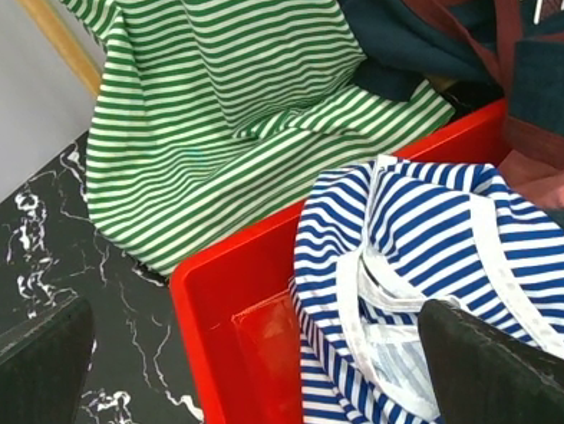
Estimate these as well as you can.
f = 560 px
On the horizontal axis of the image, the red tray @ [230, 291] is positioned relative to the gripper on the left.
The striped cloth @ [227, 107] is out of line with the gripper, and to fix that it must be moved in the image to the right.
Vertical direction of the red tray @ [230, 291] from the striped cloth @ [227, 107] in the frame: down
